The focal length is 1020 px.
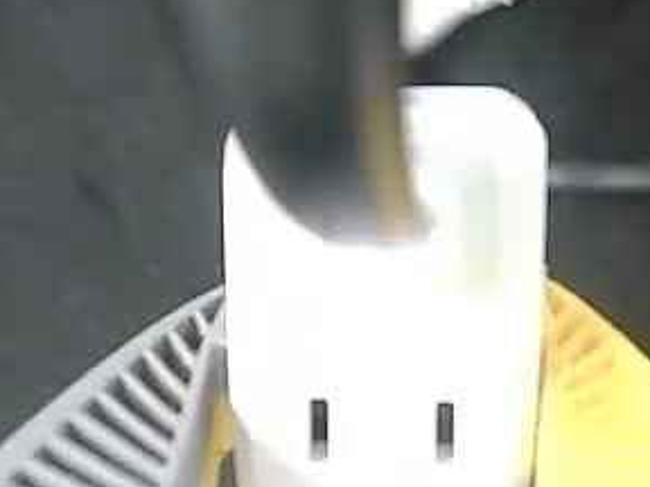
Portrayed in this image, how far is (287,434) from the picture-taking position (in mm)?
113

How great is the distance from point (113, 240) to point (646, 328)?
108mm

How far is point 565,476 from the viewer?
98mm

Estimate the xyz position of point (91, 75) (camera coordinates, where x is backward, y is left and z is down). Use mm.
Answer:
(-213, 49, -35)

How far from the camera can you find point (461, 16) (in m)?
0.19

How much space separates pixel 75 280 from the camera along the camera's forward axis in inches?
8.58

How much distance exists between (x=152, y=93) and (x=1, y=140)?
0.04 meters

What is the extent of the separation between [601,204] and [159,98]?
9.1 cm

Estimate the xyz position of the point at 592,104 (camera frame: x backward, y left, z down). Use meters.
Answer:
(-0.185, -0.049, -0.025)

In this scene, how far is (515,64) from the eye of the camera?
18.8 cm

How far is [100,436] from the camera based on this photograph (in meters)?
0.10

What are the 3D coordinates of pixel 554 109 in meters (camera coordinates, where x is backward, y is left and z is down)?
(-0.187, -0.042, -0.025)

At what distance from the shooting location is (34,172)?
0.716 ft

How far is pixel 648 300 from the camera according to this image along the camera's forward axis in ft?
0.61

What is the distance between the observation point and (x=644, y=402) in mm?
107
